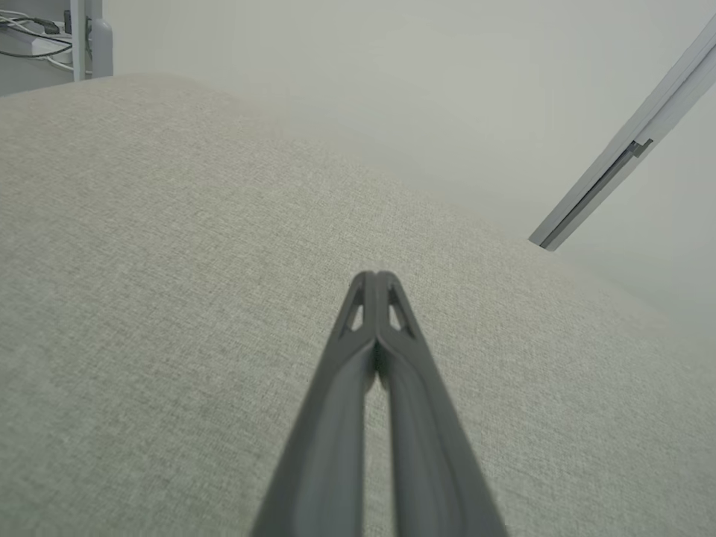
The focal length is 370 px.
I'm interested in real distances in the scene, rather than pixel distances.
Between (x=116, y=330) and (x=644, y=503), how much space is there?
304 mm

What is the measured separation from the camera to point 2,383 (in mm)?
149

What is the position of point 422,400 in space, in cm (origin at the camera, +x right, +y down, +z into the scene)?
(1.2, 2.4, 6.6)

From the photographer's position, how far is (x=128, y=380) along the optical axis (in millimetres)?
165

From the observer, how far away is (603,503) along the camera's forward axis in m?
0.196

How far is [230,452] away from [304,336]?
0.067 meters

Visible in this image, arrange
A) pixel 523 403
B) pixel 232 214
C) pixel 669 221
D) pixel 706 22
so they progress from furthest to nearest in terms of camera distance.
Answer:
pixel 669 221, pixel 706 22, pixel 232 214, pixel 523 403

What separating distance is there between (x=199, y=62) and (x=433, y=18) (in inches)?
18.55

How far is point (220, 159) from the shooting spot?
309 mm

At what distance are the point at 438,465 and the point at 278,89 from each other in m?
0.779

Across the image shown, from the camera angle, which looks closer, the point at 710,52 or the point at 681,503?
the point at 681,503

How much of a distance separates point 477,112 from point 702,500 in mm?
594

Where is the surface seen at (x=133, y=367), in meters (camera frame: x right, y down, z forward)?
(-0.099, 0.044, 0.169)

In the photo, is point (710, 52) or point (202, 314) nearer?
point (202, 314)

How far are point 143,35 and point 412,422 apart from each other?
37.81 inches

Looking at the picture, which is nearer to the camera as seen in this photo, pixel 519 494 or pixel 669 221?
pixel 519 494

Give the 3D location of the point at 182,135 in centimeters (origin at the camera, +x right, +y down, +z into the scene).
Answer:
(-14.9, -11.4, 31.9)

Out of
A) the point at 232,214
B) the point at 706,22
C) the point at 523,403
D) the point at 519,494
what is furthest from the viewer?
the point at 706,22

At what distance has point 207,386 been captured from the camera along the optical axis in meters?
0.173

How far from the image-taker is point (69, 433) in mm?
146

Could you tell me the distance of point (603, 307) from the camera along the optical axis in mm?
357

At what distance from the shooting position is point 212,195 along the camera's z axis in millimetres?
269

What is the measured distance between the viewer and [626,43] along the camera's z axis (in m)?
0.506
